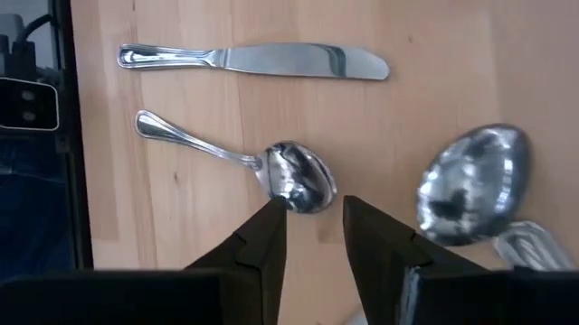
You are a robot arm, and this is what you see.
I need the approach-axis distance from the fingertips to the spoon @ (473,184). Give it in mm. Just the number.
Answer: 18
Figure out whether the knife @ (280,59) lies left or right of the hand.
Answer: left
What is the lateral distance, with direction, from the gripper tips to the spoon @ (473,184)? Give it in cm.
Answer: right 6.9
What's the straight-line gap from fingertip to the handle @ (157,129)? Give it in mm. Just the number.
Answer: 166
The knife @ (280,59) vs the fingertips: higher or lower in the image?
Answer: higher
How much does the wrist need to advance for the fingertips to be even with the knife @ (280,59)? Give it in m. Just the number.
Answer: 0.087
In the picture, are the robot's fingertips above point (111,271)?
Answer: yes
